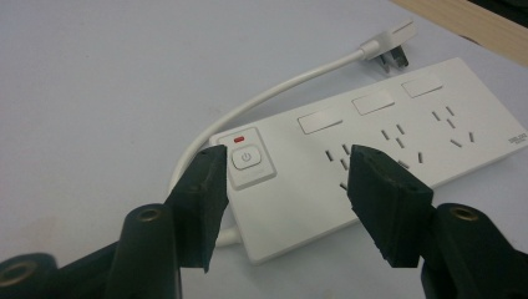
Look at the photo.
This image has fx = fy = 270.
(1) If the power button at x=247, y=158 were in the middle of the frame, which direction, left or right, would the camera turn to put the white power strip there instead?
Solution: right
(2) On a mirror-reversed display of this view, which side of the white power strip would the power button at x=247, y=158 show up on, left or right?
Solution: right
